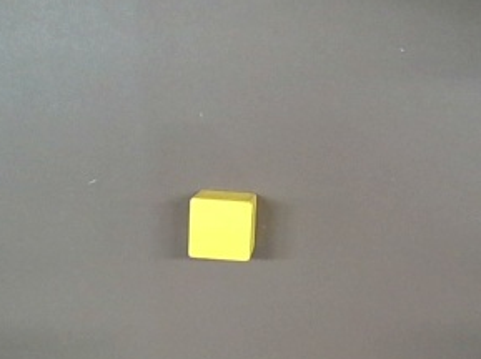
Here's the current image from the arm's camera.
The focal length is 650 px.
true width of the yellow block at pixel 220,215 (cm) = 5.0
